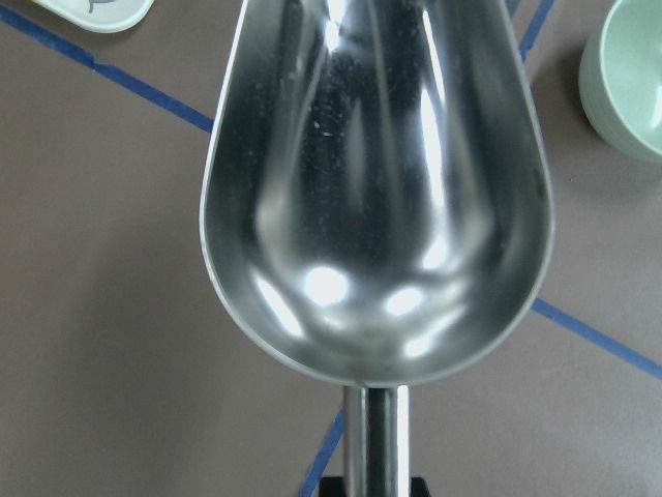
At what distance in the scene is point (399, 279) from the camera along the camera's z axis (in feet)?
0.480

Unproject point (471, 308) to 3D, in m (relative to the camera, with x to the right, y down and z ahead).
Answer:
(0.041, 0.018, 0.143)

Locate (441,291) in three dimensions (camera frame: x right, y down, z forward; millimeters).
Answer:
(33, 14, 145)

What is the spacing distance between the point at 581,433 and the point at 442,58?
1.080 feet

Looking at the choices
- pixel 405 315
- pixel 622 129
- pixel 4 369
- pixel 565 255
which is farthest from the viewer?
pixel 565 255

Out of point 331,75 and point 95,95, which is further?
point 95,95

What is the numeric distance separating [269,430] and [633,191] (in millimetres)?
337

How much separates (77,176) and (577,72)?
382 mm

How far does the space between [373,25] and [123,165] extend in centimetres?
22.5

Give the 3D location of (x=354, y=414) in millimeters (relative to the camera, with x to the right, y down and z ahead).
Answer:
(6, 43, 123)

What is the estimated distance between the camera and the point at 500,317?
14.1 centimetres

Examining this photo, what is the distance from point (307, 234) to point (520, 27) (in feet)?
1.047

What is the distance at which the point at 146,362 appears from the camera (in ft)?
1.043

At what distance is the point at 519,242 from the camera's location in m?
0.146

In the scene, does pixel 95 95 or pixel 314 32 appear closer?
pixel 314 32

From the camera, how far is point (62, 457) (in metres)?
0.306

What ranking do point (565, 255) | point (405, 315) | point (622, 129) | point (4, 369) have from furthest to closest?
1. point (565, 255)
2. point (622, 129)
3. point (4, 369)
4. point (405, 315)

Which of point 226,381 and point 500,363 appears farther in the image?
point 500,363

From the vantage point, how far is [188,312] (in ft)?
1.064

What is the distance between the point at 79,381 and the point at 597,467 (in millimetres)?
381

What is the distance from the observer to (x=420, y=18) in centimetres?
15.9

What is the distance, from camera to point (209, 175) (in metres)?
0.145

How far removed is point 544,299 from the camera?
36.6 cm
